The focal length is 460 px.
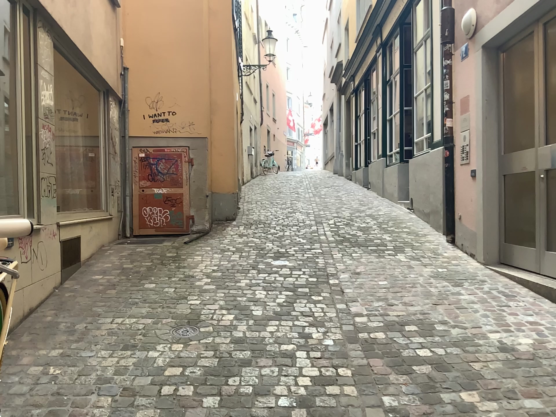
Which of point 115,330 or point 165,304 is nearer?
point 115,330

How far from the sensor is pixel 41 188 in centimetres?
354

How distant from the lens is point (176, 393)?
88.5 inches

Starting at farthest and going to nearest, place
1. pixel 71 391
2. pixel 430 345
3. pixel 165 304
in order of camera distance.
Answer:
1. pixel 165 304
2. pixel 430 345
3. pixel 71 391

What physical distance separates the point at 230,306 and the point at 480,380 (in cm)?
179

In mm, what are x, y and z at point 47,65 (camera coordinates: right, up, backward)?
(-1789, 1139, -3682)

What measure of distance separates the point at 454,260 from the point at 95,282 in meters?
3.61

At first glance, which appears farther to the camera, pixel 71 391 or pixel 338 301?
pixel 338 301

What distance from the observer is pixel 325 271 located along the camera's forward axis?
450 centimetres

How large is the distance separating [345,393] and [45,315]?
218 centimetres

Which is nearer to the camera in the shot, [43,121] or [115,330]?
[115,330]

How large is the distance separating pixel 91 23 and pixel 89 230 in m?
2.14

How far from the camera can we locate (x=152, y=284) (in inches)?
158

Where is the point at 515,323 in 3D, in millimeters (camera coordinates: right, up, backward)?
(1588, -756, -3053)

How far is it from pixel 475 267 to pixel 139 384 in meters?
3.62

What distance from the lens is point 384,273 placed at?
14.5 ft

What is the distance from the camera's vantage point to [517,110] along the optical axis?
14.4 ft

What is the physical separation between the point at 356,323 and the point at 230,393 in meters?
1.21

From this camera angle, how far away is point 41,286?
344cm

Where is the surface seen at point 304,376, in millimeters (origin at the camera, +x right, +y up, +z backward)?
(160, -872, -2424)

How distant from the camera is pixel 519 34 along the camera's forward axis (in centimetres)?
434

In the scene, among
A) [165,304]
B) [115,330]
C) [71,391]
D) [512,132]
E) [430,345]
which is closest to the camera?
[71,391]

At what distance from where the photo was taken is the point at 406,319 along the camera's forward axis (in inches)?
127
